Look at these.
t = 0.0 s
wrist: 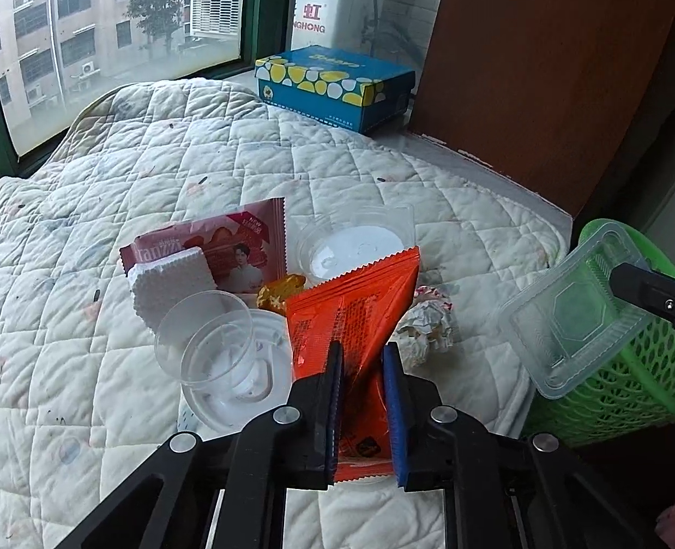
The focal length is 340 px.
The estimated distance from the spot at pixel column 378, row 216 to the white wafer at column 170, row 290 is 21.3cm.
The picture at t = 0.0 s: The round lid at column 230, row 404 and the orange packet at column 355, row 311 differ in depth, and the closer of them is the orange packet.
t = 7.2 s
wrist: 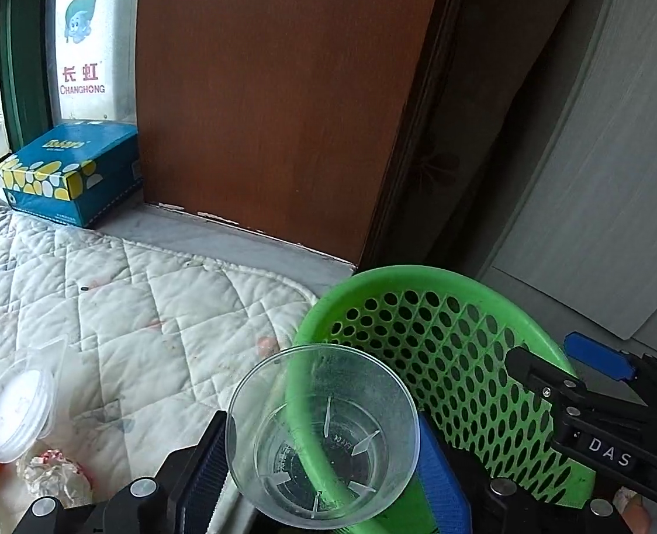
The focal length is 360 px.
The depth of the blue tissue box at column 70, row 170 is 33.5cm.
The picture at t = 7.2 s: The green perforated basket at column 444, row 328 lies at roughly 36.1cm from the camera.
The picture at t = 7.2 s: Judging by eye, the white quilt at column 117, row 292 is 31.1cm from the camera.
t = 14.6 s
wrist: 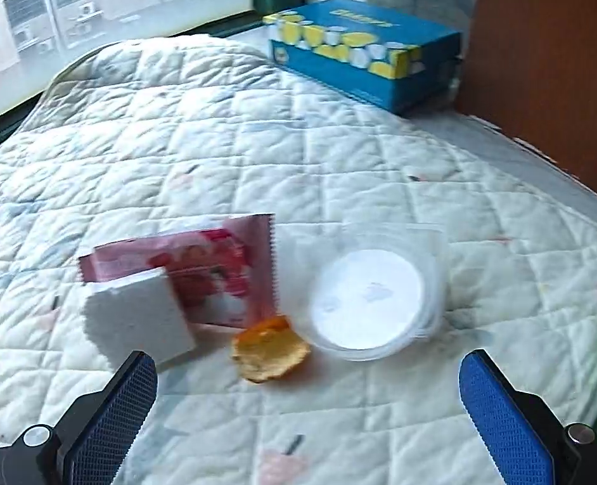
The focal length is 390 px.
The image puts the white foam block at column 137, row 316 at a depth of 21.4cm.
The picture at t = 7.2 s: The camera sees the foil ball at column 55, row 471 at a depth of 14.5cm.
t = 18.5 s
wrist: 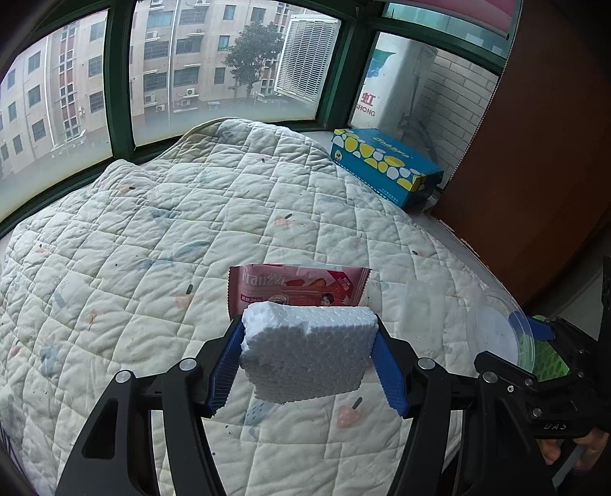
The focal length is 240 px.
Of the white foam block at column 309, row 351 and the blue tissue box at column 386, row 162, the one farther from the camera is the blue tissue box.
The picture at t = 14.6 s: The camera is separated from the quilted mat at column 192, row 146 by 39.5cm.
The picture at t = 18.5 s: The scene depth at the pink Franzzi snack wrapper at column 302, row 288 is 21.9cm.
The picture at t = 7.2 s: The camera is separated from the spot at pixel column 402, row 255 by 76.4cm.
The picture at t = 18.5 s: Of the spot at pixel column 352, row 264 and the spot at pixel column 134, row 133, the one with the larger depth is the spot at pixel column 134, row 133.
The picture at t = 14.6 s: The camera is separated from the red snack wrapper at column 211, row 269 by 23.6cm.
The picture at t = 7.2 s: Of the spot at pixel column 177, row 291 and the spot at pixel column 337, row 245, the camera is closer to the spot at pixel column 177, row 291.
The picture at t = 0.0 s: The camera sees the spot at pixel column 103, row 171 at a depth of 36.7cm.
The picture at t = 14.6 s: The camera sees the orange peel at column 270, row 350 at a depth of 22.6cm.
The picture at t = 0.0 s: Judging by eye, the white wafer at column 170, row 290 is 21.3cm from the camera.
